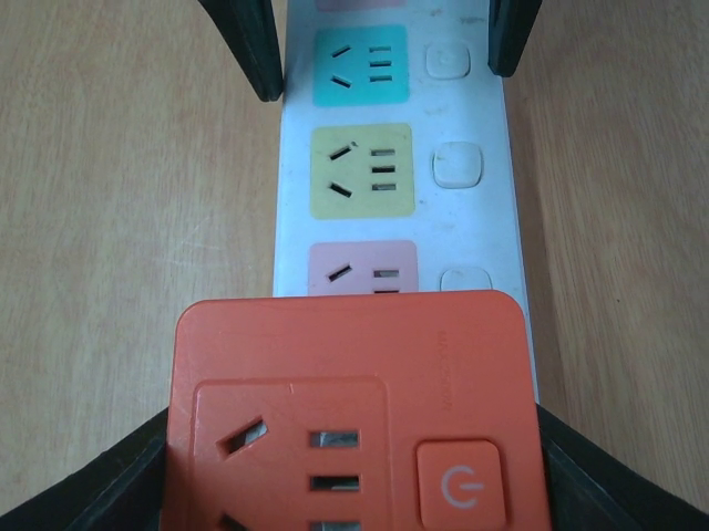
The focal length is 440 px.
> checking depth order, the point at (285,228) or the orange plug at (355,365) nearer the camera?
The orange plug at (355,365).
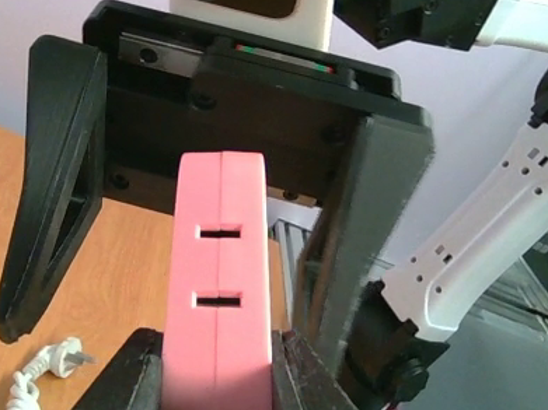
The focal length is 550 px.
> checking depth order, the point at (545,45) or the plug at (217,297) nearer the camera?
The plug at (217,297).
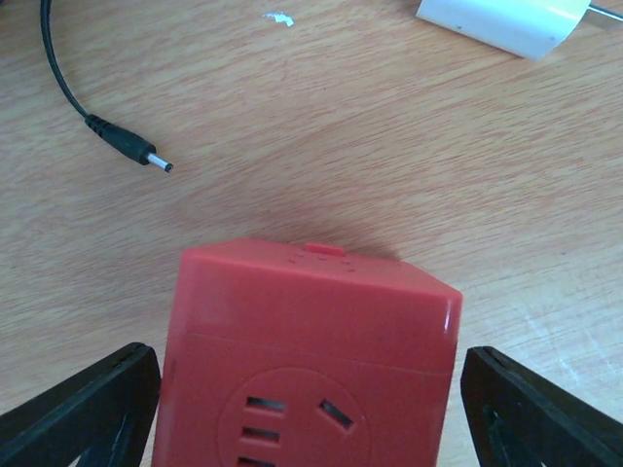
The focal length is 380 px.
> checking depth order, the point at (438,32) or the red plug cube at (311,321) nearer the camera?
The red plug cube at (311,321).
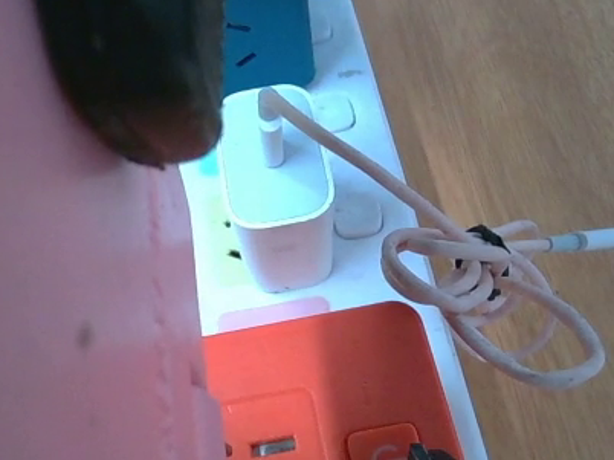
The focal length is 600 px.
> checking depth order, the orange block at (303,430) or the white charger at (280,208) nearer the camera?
The orange block.
